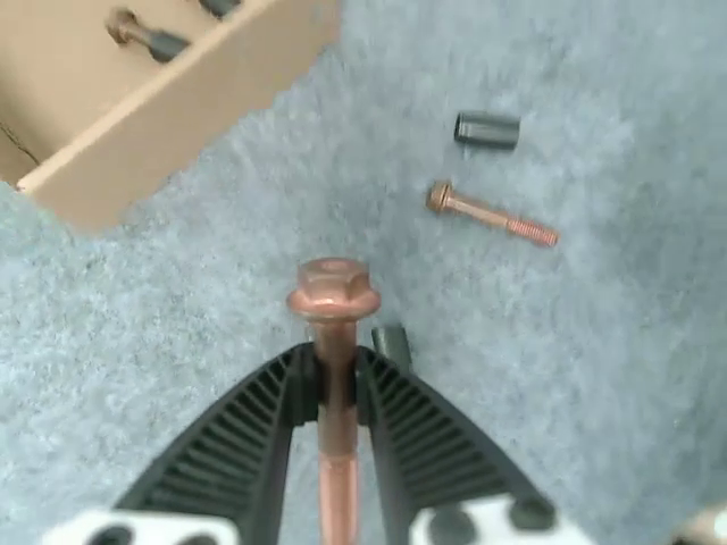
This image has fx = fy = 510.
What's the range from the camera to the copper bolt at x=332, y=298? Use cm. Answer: About 10.7 centimeters.
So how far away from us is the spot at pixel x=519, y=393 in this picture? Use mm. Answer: Around 276 millimeters.
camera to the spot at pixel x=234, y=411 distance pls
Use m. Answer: 0.102 meters or so.
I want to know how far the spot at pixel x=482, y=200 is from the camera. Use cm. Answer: Estimated at 29.7 centimeters.
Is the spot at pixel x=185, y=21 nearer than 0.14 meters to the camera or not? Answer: no
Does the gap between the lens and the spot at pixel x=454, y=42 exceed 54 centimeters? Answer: no
